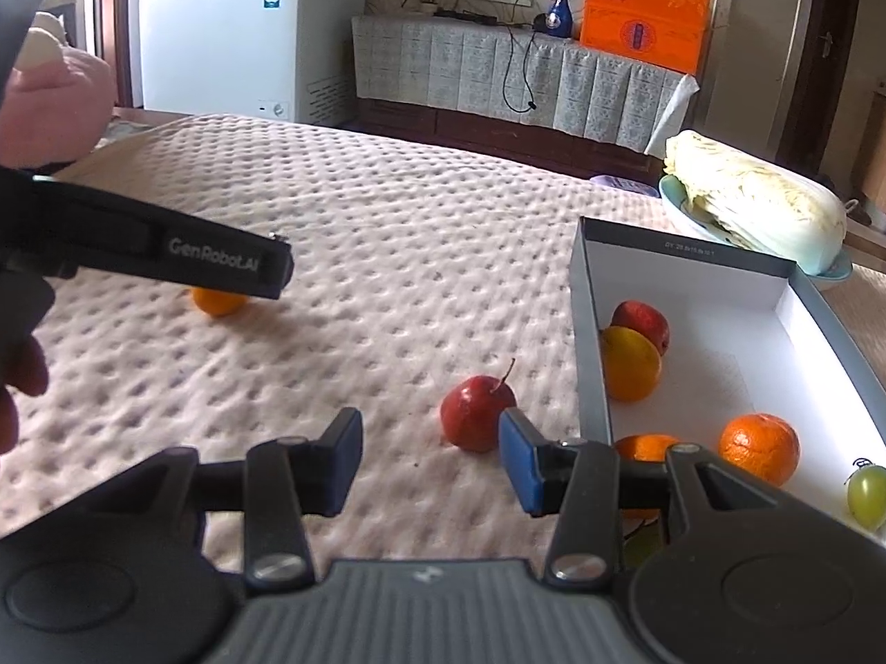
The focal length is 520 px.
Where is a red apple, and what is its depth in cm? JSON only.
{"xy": [477, 413], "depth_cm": 20.1}
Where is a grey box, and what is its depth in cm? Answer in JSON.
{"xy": [592, 345], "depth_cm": 22.1}
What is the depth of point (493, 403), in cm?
20.3
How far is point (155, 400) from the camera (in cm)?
21.4
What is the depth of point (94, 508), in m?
0.06
